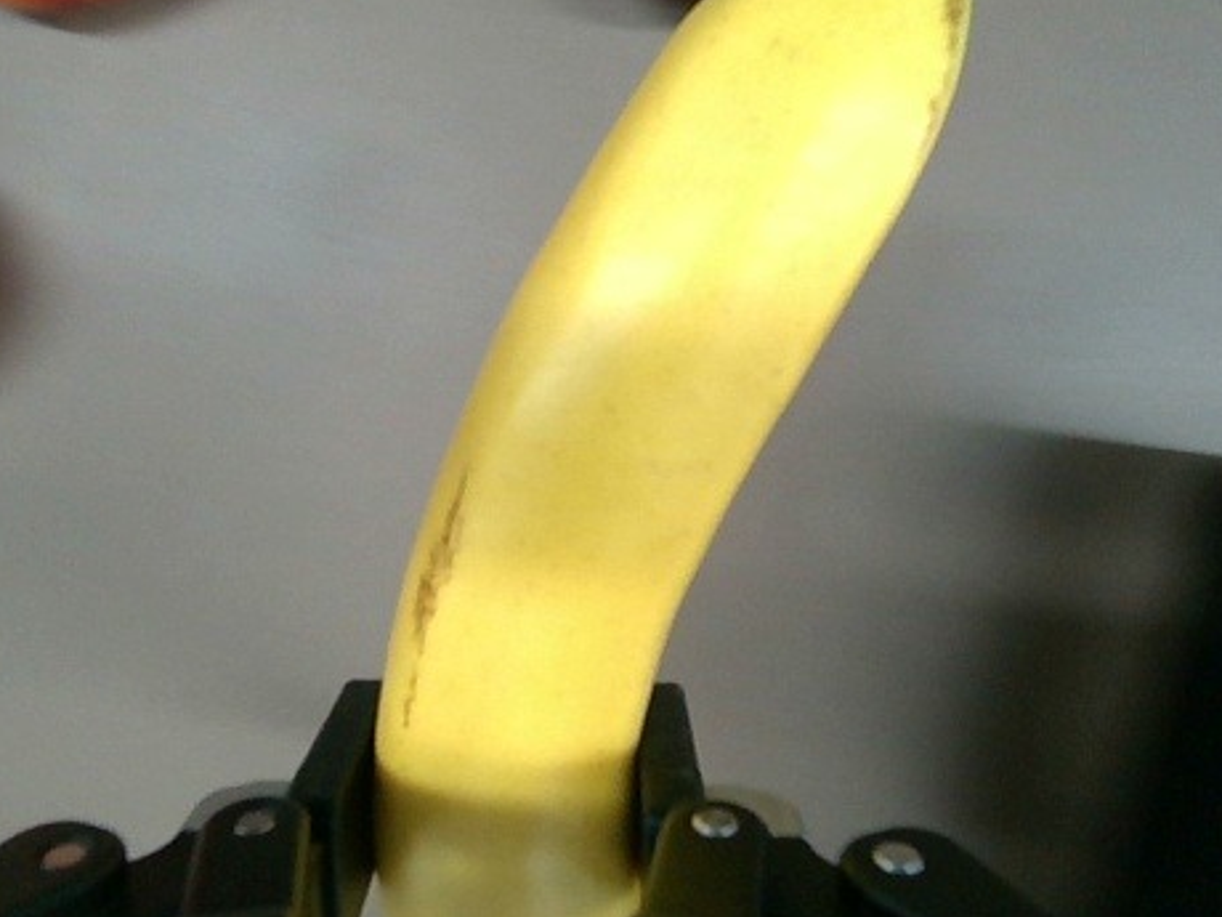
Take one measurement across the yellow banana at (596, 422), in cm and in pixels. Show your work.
True span ≈ 3.4 cm
Opposite edges: (479, 377), (739, 478)
Span in the image = sqrt((739 - 479)^2 + (478 - 377)^2) = 279 px
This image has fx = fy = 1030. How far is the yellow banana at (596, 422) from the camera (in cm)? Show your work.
Distance from the camera = focal length * true span / span in the image = 1030 * 3.4 / 279 = 12.6 cm
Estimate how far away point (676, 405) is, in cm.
11.8
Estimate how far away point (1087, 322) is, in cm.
33.2
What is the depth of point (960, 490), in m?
0.338
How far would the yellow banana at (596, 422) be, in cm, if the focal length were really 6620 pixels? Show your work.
Distance from the camera = focal length * true span / span in the image = 6620 * 3.4 / 279 = 80.7 cm
